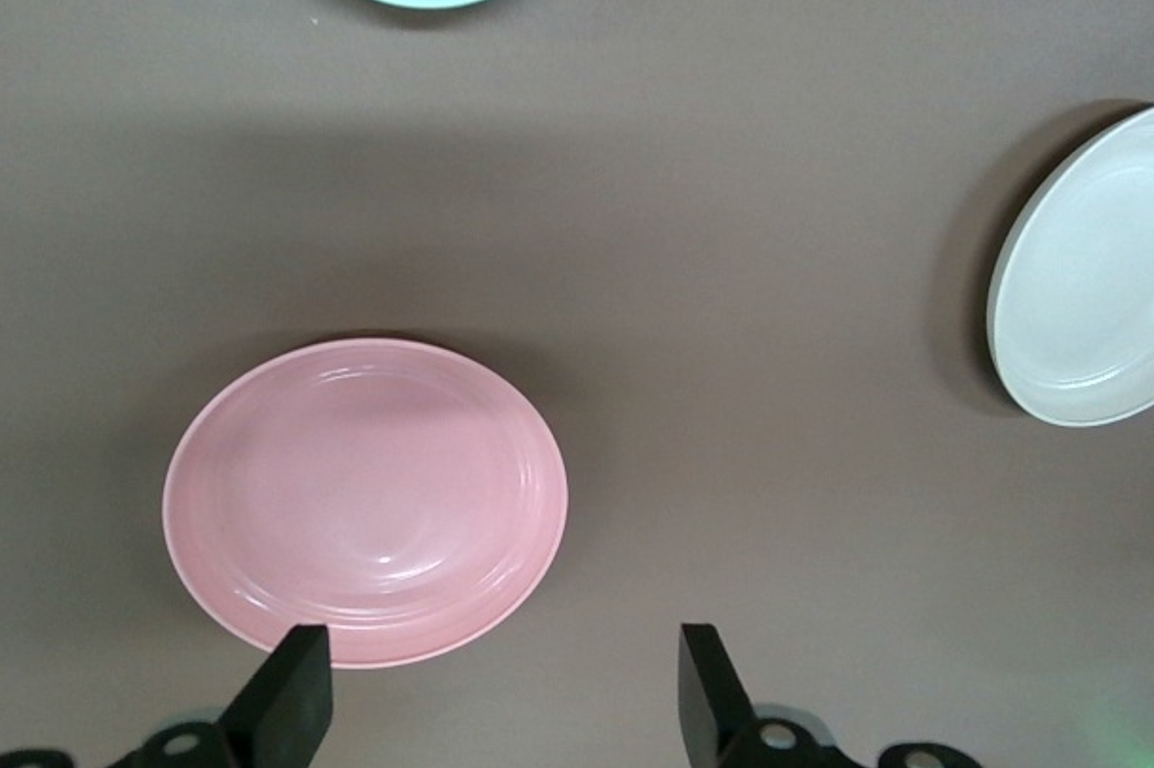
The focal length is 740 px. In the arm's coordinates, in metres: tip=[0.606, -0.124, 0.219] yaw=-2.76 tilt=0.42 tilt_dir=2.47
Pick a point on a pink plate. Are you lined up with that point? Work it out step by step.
Pink plate: pixel (369, 487)
Where the gripper would land: (429, 306)
Gap right in the picture ≈ -0.041 m
Gap up in the picture ≈ -0.096 m
Picture right, in the arm's axes = (cos(yaw), sin(yaw)) = (cos(-2.76), sin(-2.76)) = (-0.928, -0.372)
Picture up, in the arm's axes = (-sin(yaw), cos(yaw)) = (0.372, -0.928)
Move = gap right · picture right + gap up · picture up = -0.041 · (-0.928, -0.372) + (-0.096) · (0.372, -0.928) = (0.002, 0.104) m
Goal = tip + move = (0.606, -0.124) + (0.002, 0.104) = (0.608, -0.020) m
Length of the move = √(0.002² + 0.104²) = 0.104 m
Lined up (within 0.02 m)? 0.104 ≥ 0.02, so no
